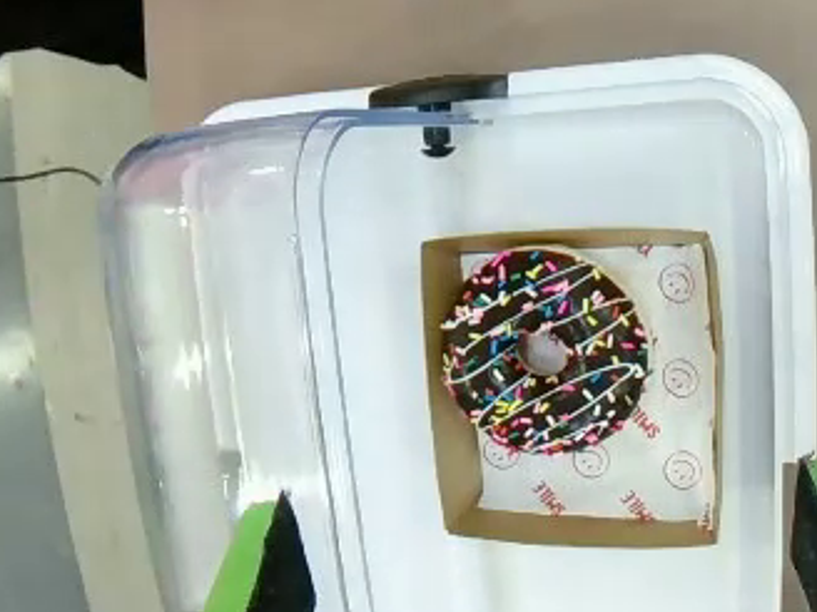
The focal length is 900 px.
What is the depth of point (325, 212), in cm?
44.2
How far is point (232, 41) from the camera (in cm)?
45.2
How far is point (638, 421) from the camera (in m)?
0.411
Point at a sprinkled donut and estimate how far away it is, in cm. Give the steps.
Pixel: (549, 349)
Edge pixels: (444, 350), (646, 350)
Span in pixels = 646 - 444 = 202 px
Physical span ≈ 8.8 cm
Distance from the camera = focal length × physical span / span in pixels = 900 × 8.8 / 202 = 39.2 cm
